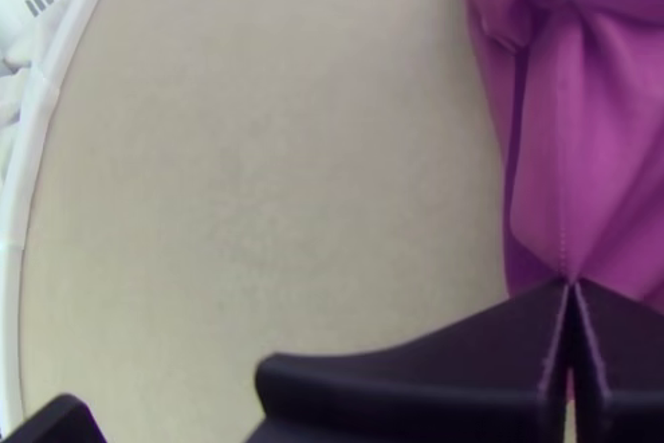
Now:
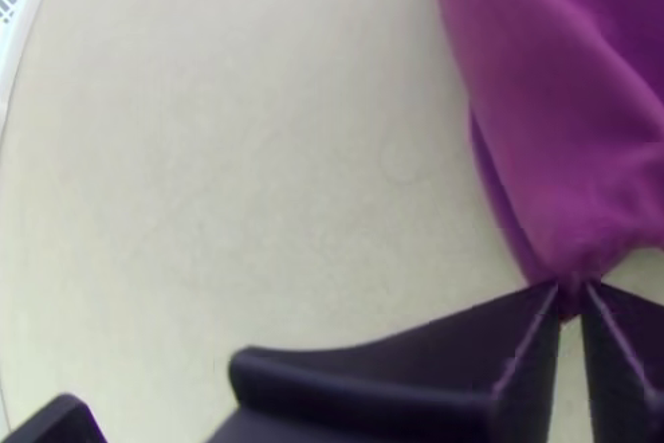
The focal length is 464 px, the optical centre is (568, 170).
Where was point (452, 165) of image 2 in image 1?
[463, 198]
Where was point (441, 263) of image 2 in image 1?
[452, 261]
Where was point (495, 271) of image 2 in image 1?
[487, 269]
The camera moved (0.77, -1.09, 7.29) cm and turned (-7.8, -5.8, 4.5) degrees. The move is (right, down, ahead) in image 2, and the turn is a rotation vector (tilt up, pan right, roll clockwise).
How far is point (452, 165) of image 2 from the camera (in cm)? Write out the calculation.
In image 1: (463, 198)
Lens distortion: small
With the camera's turn undone = (463, 198) rotated by (7.8, 5.8, -4.5) degrees = (511, 141)
Shift in x = 511 - 452 = 59 px
Pixels from centre = 511 - 568 = -57 px
Depth = (focal length · move right - pixels from centre · move ahead) / shift = (464 · 0.77 - (-57) · 7.29) / 59 = (357.28 - (-415.53)) / 59 = 772.81 / 59 = 13.1 cm
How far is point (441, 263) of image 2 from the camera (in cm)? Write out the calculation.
In image 1: (452, 261)
Lens distortion: small
With the camera's turn undone = (452, 261) rotated by (7.8, 5.8, -4.5) degrees = (507, 202)
Shift in x = 507 - 441 = 66 px
Pixels from centre = 507 - 568 = -61 px
Depth = (focal length · move right - pixels from centre · move ahead) / shift = (464 · 0.77 - (-61) · 7.29) / 66 = (357.28 - (-444.69)) / 66 = 801.97 / 66 = 12.2 cm
